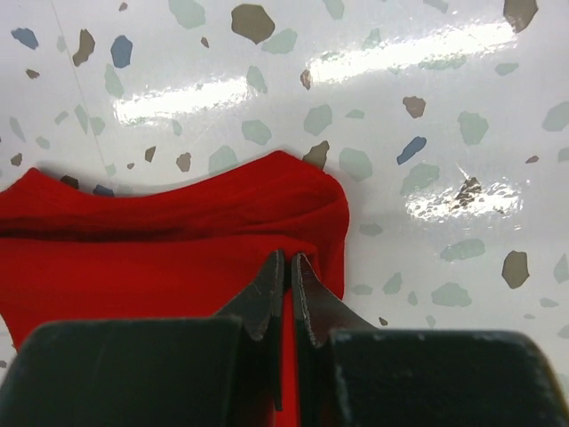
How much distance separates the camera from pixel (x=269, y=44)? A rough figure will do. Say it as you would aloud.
six inches
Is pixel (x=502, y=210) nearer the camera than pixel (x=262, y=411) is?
nope
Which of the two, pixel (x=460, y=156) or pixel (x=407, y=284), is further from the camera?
pixel (x=407, y=284)
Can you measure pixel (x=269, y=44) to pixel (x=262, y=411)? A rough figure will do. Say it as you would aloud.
six inches
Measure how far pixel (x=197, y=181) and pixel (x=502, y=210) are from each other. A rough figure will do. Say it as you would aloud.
six inches
